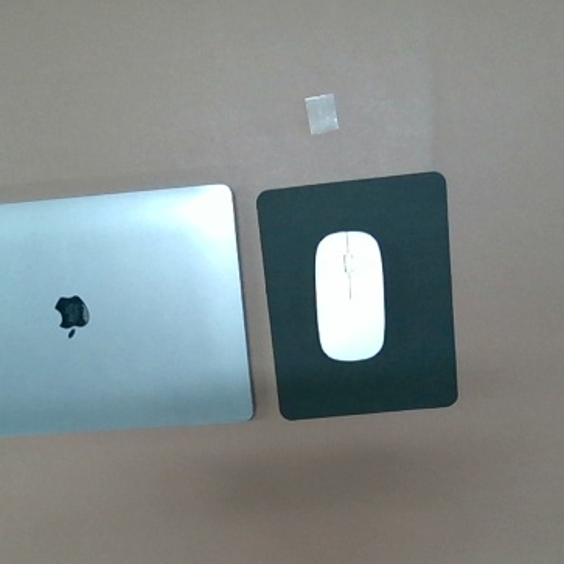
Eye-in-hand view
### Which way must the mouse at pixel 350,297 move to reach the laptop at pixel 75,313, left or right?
left

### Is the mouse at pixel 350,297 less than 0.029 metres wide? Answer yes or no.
No

